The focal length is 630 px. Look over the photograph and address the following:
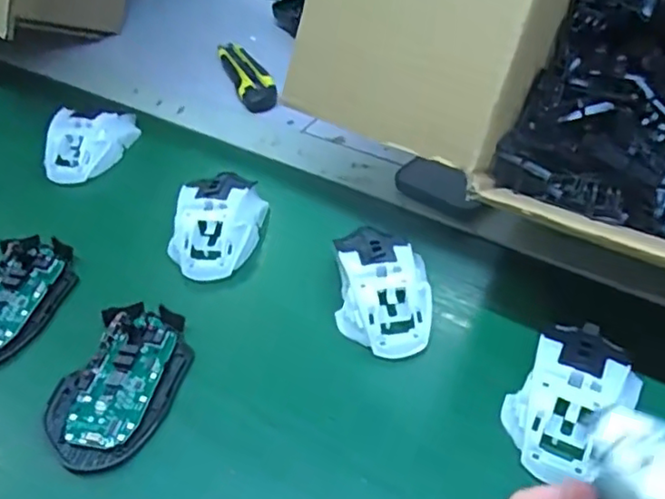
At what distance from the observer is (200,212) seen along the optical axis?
491mm

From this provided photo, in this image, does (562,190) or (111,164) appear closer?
(562,190)

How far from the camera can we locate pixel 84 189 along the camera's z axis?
565mm

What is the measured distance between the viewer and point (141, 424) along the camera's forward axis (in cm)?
38.7

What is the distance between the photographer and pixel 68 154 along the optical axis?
577mm

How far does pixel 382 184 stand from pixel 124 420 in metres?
0.291

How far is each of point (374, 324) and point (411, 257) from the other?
0.059 m

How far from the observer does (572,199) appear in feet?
1.194

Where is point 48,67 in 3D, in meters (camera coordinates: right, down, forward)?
(-0.326, -0.209, 0.721)

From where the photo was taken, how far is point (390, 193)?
0.543 m

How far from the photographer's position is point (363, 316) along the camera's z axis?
1.377 ft

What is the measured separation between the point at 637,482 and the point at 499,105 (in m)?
0.208

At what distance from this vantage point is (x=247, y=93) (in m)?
0.650

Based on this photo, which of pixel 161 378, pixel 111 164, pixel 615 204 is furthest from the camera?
pixel 111 164

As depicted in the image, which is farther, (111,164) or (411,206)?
(111,164)

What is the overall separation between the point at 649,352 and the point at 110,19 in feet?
2.364

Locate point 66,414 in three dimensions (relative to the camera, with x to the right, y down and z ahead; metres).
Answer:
(-0.166, 0.103, 0.392)

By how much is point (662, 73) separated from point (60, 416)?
0.428m

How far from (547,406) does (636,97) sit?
0.188m

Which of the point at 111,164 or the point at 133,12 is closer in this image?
the point at 111,164

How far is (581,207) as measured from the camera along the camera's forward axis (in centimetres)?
36.2

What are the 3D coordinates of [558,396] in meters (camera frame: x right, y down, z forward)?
(0.130, 0.084, 0.361)

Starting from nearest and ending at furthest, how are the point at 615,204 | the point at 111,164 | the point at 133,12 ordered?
the point at 615,204 < the point at 111,164 < the point at 133,12
